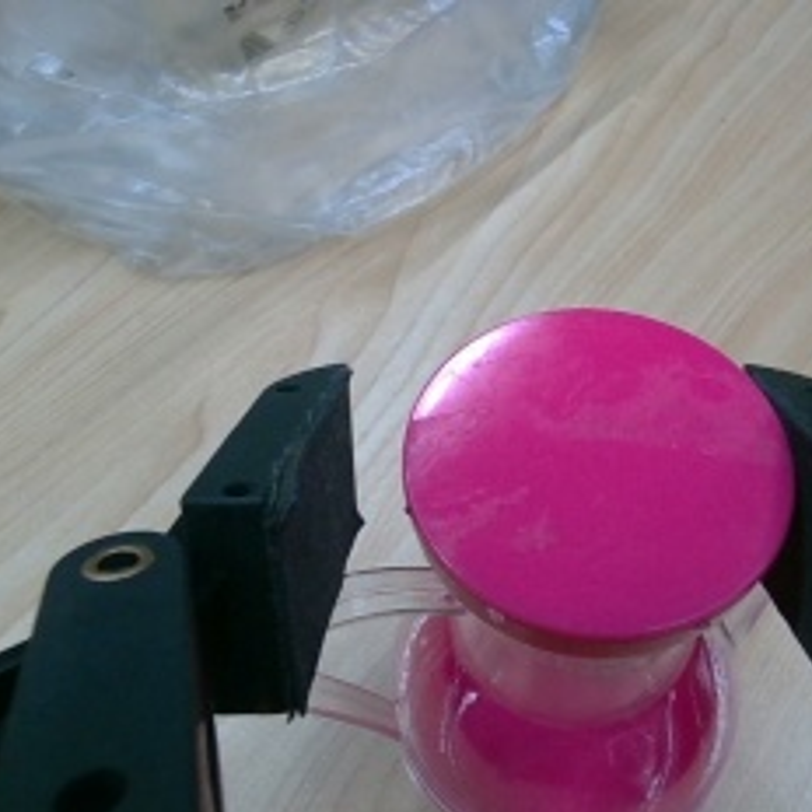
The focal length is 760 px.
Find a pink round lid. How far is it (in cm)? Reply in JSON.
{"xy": [600, 460], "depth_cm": 8.6}
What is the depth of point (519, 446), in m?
0.088
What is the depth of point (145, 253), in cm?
27.7
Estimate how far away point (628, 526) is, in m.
0.082
